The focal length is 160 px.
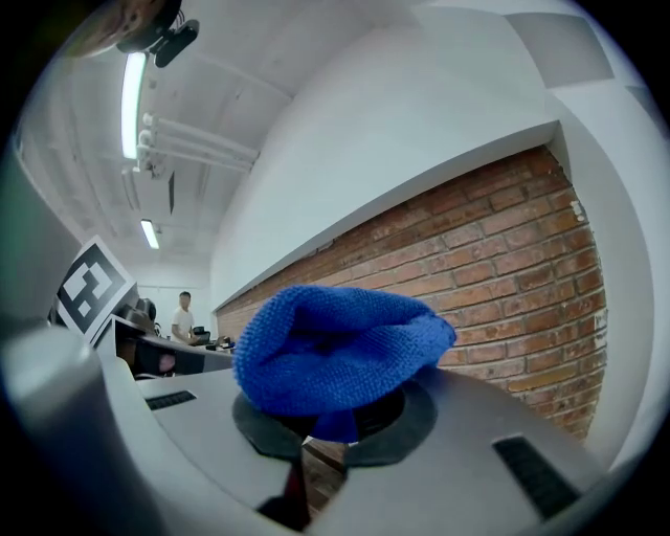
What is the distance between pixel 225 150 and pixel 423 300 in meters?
2.310

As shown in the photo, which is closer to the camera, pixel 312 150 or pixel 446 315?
pixel 446 315

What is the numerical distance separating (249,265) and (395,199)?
1181 millimetres

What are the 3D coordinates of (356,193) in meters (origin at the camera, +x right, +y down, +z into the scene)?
(0.068, -0.260, 0.513)

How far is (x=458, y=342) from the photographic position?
384 millimetres

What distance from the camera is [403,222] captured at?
533 millimetres

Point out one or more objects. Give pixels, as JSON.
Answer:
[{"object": "cloth", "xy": [335, 352]}]

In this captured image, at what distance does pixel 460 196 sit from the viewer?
1.311ft

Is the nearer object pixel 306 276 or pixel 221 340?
pixel 306 276

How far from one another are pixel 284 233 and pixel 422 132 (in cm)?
75.4

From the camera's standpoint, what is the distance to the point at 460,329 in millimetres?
386

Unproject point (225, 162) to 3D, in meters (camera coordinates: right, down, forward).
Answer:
(-1.305, -1.245, 1.430)

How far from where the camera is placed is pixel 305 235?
69.4 centimetres

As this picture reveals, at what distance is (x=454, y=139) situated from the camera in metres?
0.295

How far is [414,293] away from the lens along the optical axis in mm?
496

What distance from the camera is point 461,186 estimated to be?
395 millimetres

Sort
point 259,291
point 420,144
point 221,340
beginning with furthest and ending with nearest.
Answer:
1. point 221,340
2. point 259,291
3. point 420,144

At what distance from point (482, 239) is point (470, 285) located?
0.139 meters
